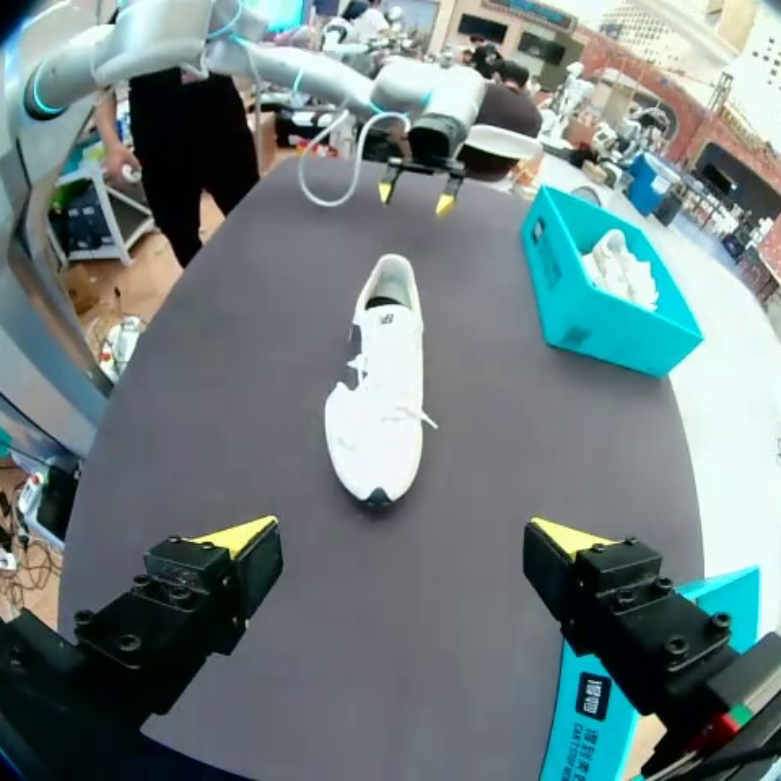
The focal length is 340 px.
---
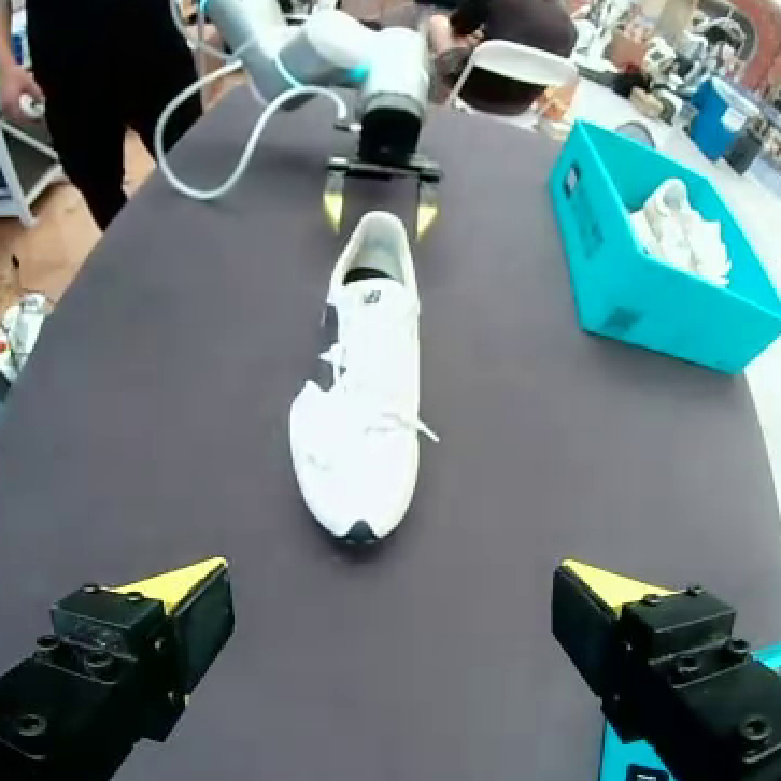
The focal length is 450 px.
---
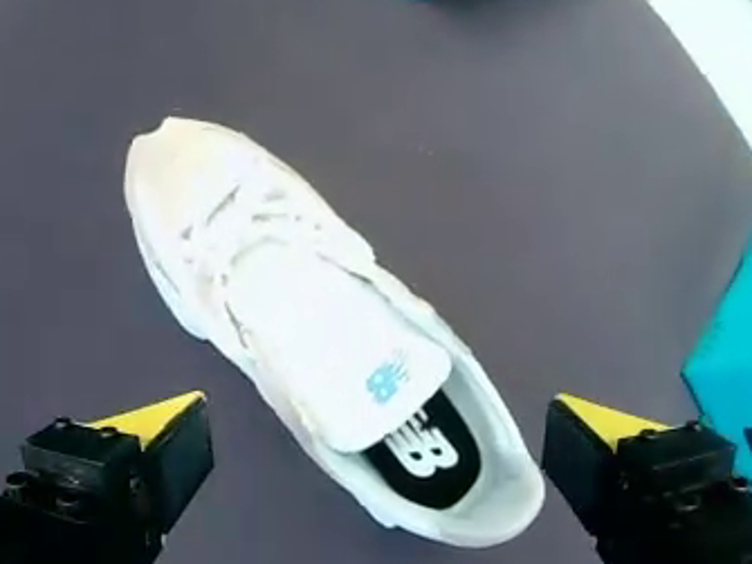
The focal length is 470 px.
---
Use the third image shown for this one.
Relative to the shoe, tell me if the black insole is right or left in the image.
right

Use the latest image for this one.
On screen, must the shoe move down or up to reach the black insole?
down

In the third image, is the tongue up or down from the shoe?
down

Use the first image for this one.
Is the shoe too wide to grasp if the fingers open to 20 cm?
Nope.

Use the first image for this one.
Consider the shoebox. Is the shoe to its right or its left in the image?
left

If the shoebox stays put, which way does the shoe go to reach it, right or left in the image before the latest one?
right

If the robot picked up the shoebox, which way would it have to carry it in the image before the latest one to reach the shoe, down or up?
down

